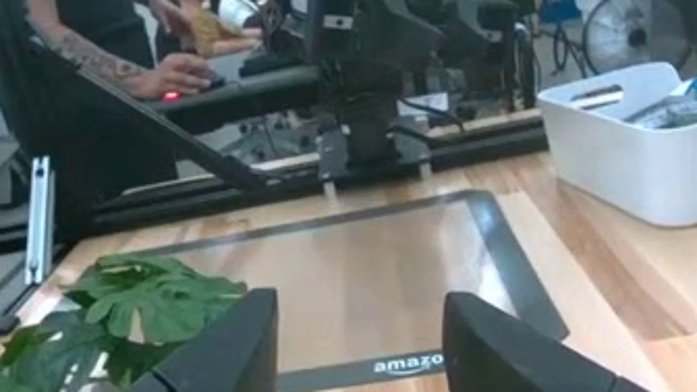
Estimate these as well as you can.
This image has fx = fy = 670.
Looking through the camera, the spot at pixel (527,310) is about 45.5 cm away.
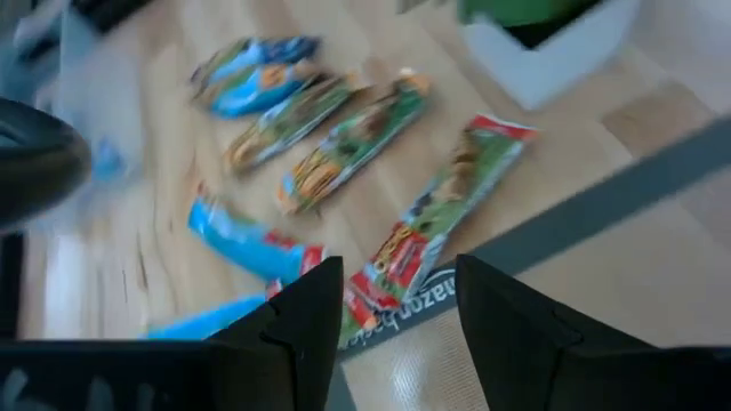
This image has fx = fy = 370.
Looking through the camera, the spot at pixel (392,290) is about 20.9 cm away.
